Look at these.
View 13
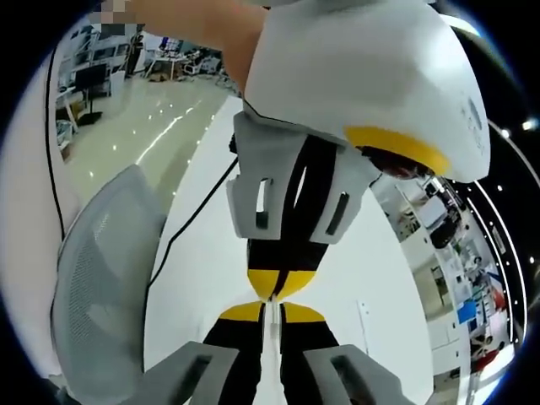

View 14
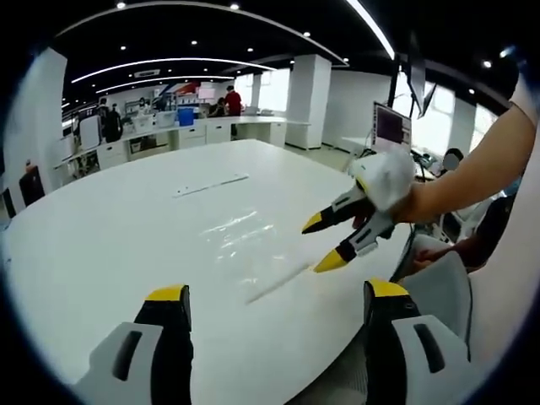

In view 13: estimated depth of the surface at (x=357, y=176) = 8.0 centimetres
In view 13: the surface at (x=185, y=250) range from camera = 36.7 centimetres
